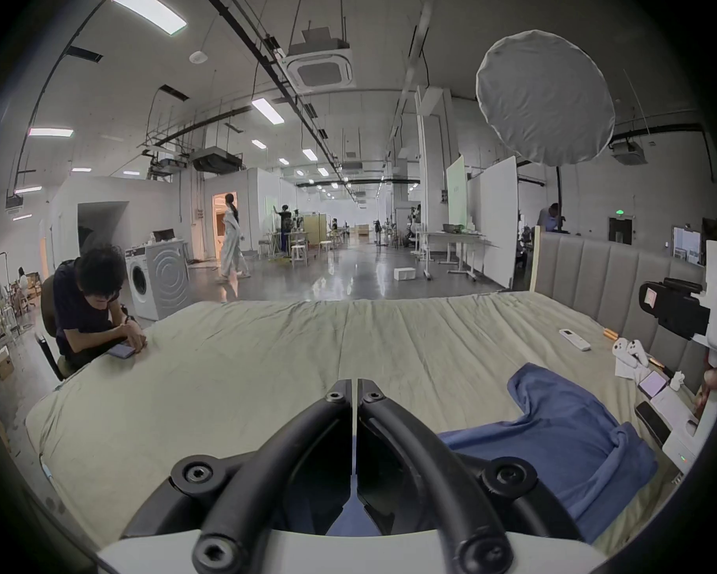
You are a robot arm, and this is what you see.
> In the actual world, the spot at (405,142) is how far from the spot at (226,159)?
5.62 m
> depth of the spot at (440,157) relative to the spot at (182,370), how much more
4.70 m
> Could you work out the distance between the spot at (431,178) and the spot at (182,370)?
6.26 m
> Quick one: depth of the spot at (226,159)?
5.21 m
> Between the spot at (489,181) and the spot at (236,163), which is at greater depth?
the spot at (236,163)
> How far is it from the spot at (440,157) over to the spot at (236,163)?
6.13 m
> depth from camera for the spot at (431,178)
5.32 m
> Camera distance of the spot at (405,142)?
6.19 m
